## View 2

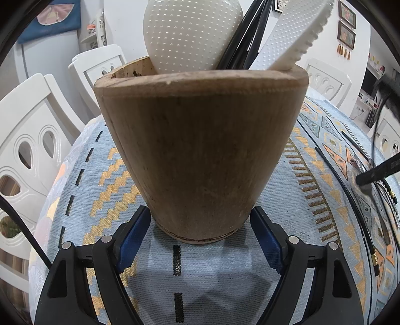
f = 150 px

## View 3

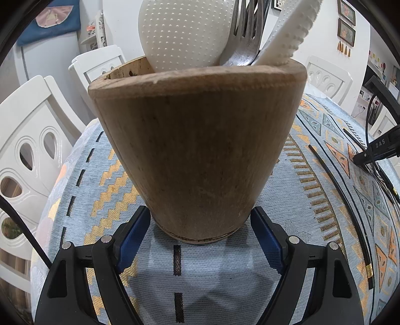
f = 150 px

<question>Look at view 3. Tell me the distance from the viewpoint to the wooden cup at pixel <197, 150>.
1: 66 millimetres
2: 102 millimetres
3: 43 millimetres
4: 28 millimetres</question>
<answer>3</answer>
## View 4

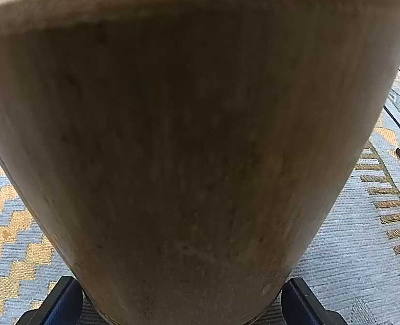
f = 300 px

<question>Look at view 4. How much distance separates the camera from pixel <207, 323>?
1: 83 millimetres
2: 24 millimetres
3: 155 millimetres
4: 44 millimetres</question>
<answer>1</answer>
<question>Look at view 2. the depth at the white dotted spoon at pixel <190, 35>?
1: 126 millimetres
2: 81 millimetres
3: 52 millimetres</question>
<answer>3</answer>
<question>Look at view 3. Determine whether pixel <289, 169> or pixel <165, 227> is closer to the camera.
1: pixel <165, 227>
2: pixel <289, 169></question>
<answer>1</answer>
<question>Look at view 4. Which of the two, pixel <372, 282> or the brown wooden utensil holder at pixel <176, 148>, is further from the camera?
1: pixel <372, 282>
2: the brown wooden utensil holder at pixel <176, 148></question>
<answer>1</answer>
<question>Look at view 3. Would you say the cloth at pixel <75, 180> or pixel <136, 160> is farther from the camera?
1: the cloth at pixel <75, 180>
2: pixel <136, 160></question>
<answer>1</answer>
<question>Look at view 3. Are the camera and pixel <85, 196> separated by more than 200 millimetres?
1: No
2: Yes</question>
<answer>1</answer>
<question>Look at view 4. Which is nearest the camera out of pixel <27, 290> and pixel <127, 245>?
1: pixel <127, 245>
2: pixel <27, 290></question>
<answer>1</answer>
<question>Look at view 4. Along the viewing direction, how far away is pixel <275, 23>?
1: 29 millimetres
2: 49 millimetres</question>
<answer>1</answer>
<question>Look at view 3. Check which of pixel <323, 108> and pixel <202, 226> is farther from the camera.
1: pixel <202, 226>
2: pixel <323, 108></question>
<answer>2</answer>
